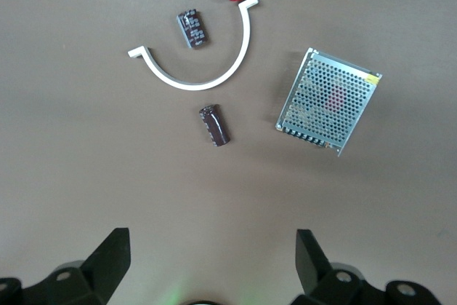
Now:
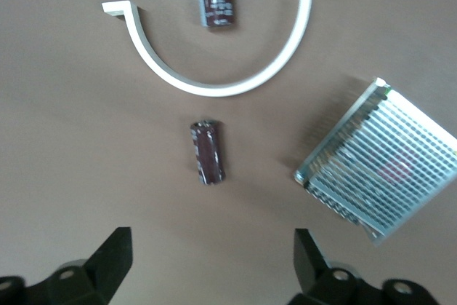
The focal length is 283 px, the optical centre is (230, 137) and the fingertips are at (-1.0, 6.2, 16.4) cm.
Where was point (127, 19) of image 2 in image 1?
[144, 57]
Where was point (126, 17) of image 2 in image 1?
[143, 55]
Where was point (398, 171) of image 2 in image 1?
[337, 103]
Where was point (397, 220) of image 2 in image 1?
[347, 135]
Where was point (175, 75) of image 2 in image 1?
[181, 82]
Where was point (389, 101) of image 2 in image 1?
[315, 60]
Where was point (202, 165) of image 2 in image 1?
[212, 134]
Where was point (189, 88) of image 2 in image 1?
[192, 87]
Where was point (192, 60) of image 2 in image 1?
[189, 69]
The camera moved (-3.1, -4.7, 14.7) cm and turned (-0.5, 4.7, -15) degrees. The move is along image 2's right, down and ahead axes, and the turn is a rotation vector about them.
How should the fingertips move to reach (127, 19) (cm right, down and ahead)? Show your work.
In image 1: (144, 57)
Lens distortion: small
With the camera's turn undone = (144, 57) rotated by (0.5, -4.7, 15) degrees = (143, 29)
Disparity in x = 143 - 127 = 16 px
Pixels from centre = 143 - 230 = -87 px
Depth = (focal length × move right - pixels from centre × move ahead) / disparity = (283 × (-3.1) - (-87) × 14.7) / 16 = (-877.3 - (-1278.9)) / 16 = 401.6 / 16 = 25.1 cm
Right of the camera ≈ -9.3 cm
Down from the camera ≈ -10.7 cm
Offset = (right, down, depth) - fingertips = (-9.3, -10.7, 25.1) - (-1.0, 6.2, 16.4) = (-8.3, -16.9, 8.7) cm
Between the fingers? no
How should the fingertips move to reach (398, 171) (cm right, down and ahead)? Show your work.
In image 1: (337, 103)
Lens distortion: small
With the camera's turn undone = (337, 103) rotated by (0.5, -4.7, 15) degrees = (317, 127)
Disparity in x = 317 - 398 = -81 px
Pixels from centre = 317 - 230 = 87 px
Depth = (focal length × move right - pixels from centre × move ahead) / disparity = (283 × (-3.1) - 87 × 14.7) / (-81) = (-877.3 - 1278.9) / (-81) = -2156.2 / (-81) = 26.6 cm
Right of the camera ≈ 16.0 cm
Down from the camera ≈ 3.2 cm
Offset = (right, down, depth) - fingertips = (16.0, 3.2, 26.6) - (-1.0, 6.2, 16.4) = (17.0, -3.0, 10.2) cm
Between the fingers? no
